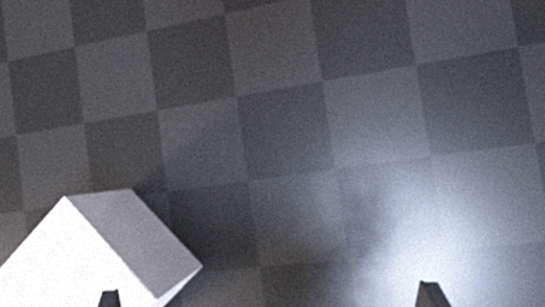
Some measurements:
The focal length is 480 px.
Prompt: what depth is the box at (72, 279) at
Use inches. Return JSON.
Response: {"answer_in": 7.9}

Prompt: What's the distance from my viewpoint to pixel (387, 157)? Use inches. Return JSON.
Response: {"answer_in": 9.9}

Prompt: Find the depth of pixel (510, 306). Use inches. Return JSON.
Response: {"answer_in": 9.6}

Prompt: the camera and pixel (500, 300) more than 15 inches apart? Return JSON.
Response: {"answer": false}

